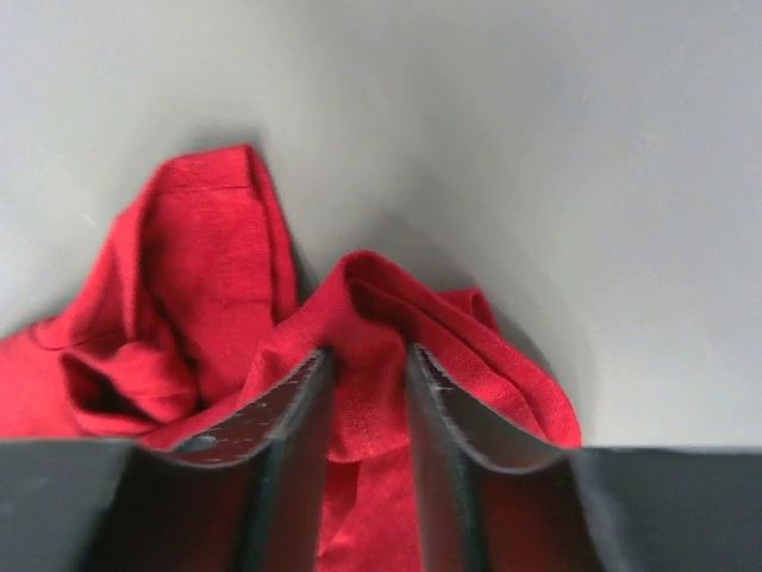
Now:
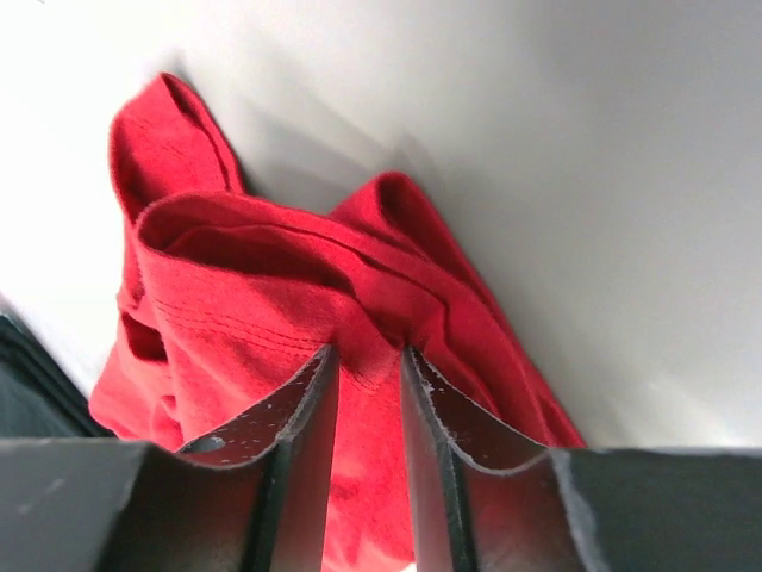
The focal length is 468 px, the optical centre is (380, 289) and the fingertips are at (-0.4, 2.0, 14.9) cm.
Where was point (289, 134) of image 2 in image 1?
[370, 232]
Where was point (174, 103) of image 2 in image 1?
[246, 174]
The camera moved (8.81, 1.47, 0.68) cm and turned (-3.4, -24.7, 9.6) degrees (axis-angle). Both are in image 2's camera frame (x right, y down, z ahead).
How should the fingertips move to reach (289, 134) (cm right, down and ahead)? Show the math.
In image 1: (370, 232)
Lens distortion: small
Corrected for the turn = (370, 232) rotated by (3.4, 24.7, -9.6) degrees = (570, 182)
Shift in x = 570 - 289 = 281 px
Pixels from centre = 570 - 380 = 190 px
Depth = (focal length * move right - pixels from centre * move ahead) / shift = (468 * 8.81 - 190 * 0.68) / 281 = (4123.08 - 129.2) / 281 = 3993.88 / 281 = 14.2 cm
Right of the camera = (x - centre x) * depth / focal length = (289 - 380) * 14.2 / 468 = -2.8 cm
Down from the camera = (y - centre y) * depth / focal length = (134 - 289) * 14.2 / 468 = -4.7 cm
Offset = (right, down, depth) - fingertips = (-2.8, -4.7, 14.2) - (-0.4, 2.0, 14.9) = (-2.4, -6.7, -0.7) cm
Between the fingers? no
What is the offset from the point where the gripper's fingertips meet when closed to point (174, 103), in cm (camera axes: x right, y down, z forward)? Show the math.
In image 1: (246, 174)
Lens distortion: small
Corrected for the turn = (246, 174) rotated by (3.4, 24.7, -9.6) degrees = (431, 155)
Shift in x = 431 - 174 = 257 px
Pixels from centre = 431 - 380 = 51 px
Depth = (focal length * move right - pixels from centre * move ahead) / shift = (468 * 8.81 - 51 * 0.68) / 257 = (4123.08 - 34.68) / 257 = 4088.4 / 257 = 15.9 cm
Right of the camera = (x - centre x) * depth / focal length = (174 - 380) * 15.9 / 468 = -7.0 cm
Down from the camera = (y - centre y) * depth / focal length = (103 - 289) * 15.9 / 468 = -6.3 cm
Offset = (right, down, depth) - fingertips = (-7.0, -6.3, 15.9) - (-0.4, 2.0, 14.9) = (-6.6, -8.3, 1.0) cm
Between the fingers? no
